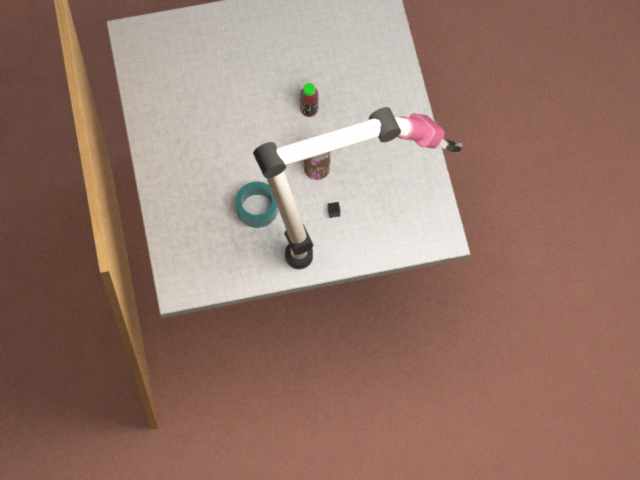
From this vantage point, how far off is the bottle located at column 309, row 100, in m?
3.96m
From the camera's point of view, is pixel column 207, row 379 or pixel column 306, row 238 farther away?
Pixel column 207, row 379
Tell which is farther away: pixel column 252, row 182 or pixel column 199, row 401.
Pixel column 199, row 401
